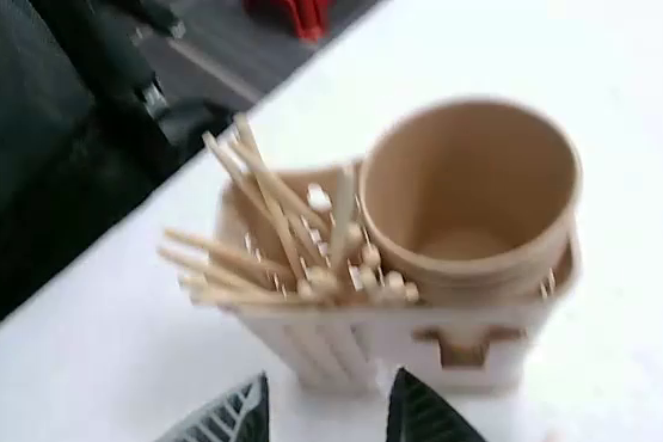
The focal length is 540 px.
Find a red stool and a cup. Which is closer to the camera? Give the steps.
Red stool: at (315, 20), depth ≈ 136.9 cm
Cup: at (470, 184), depth ≈ 21.9 cm
Compare the depths: 21.9 < 136.9
Answer: cup
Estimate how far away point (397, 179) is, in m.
0.202
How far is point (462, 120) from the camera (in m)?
0.191
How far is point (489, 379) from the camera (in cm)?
29.0
